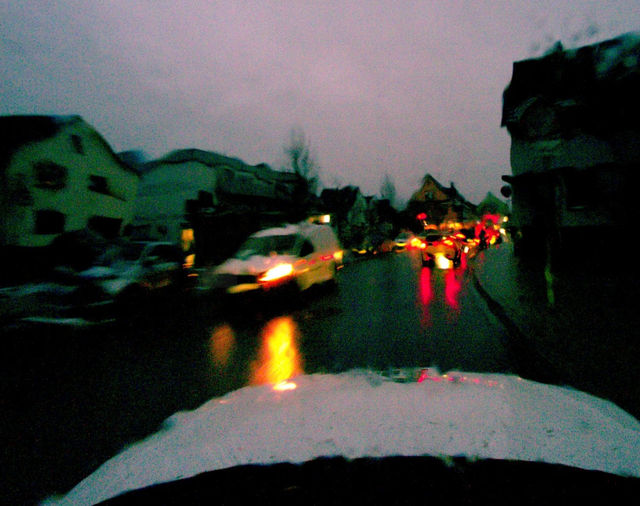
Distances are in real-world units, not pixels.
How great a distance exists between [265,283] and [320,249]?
2449 millimetres

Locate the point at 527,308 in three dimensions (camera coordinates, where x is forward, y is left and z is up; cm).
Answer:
(616, -370, -100)

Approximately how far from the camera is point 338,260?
11.9 meters

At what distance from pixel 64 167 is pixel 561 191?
96.6ft

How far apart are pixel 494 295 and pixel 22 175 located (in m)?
27.3

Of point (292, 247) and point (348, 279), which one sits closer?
point (292, 247)

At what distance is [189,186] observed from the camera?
39.5 m

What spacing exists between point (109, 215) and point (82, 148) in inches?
192

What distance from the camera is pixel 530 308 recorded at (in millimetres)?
6086

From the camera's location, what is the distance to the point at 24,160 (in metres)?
25.0

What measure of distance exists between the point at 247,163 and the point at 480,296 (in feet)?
135

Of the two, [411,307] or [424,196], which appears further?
[424,196]

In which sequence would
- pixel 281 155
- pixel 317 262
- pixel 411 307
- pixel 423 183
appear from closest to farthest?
pixel 411 307 < pixel 317 262 < pixel 281 155 < pixel 423 183

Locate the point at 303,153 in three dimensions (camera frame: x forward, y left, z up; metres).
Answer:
(19.66, 0.74, 5.09)

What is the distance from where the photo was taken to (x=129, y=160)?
141 feet

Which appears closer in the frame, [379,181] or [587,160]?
[587,160]

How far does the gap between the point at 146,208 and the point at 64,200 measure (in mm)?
15298

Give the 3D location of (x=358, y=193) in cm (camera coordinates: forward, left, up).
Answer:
(7401, -808, 1167)

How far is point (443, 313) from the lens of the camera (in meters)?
6.74

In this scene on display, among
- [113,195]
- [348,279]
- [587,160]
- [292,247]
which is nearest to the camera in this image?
[292,247]

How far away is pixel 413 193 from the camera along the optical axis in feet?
242

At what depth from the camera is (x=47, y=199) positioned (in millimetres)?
26351

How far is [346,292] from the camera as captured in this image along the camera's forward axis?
9.92 m
